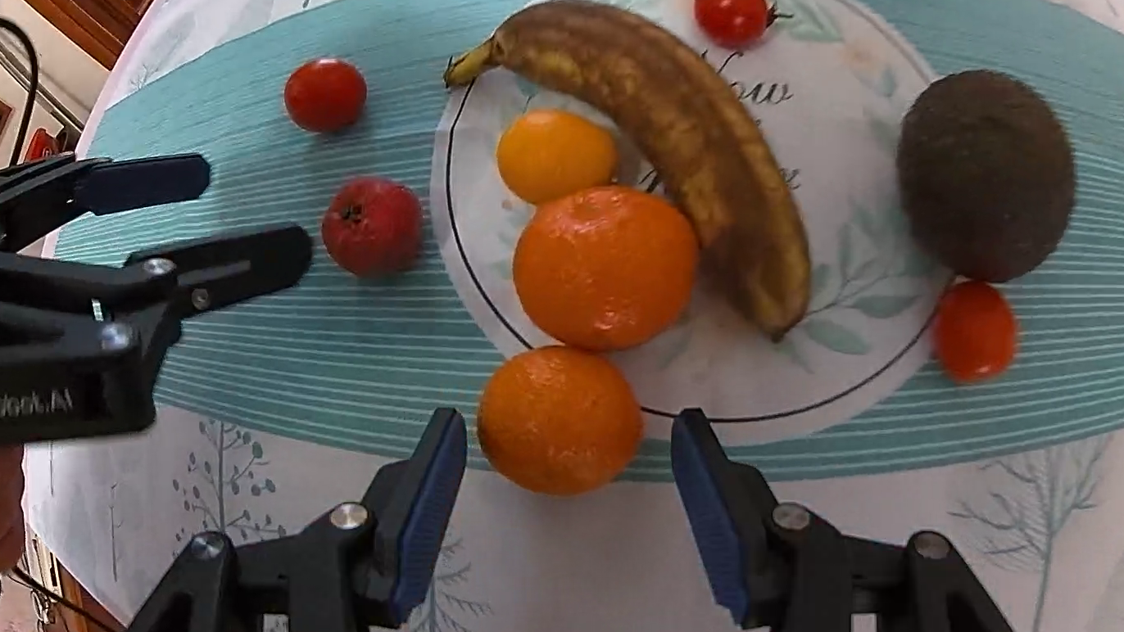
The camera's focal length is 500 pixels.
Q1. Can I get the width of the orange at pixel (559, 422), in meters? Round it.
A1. 0.04 meters

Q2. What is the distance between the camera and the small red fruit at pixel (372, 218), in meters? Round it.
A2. 0.14 meters

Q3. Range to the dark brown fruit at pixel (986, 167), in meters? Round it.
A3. 0.09 meters

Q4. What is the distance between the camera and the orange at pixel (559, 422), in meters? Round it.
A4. 0.11 meters

